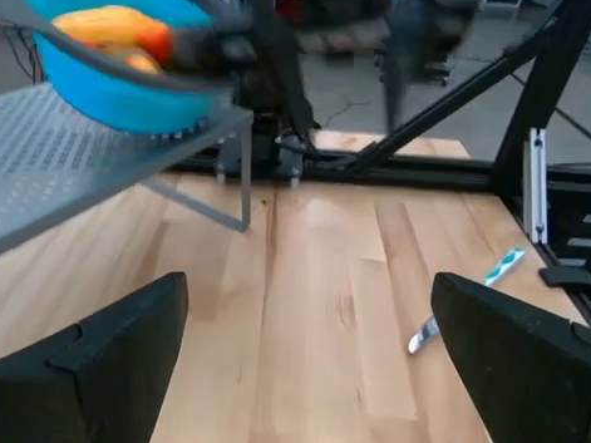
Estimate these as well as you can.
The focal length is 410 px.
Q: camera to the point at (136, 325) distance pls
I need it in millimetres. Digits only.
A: 75
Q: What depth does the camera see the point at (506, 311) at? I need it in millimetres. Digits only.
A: 81
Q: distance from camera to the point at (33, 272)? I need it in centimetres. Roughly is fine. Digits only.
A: 41
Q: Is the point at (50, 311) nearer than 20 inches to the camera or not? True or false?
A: true
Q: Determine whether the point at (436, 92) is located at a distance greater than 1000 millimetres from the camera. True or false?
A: true
